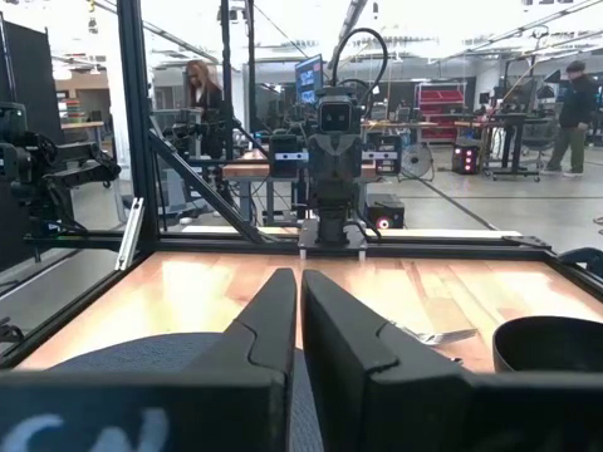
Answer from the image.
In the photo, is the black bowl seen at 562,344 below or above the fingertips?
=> below
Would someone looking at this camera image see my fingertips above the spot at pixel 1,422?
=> yes
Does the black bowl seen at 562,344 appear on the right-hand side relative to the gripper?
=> yes
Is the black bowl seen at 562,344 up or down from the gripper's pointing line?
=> down
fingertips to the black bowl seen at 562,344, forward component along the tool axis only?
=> approximately 9.4 in
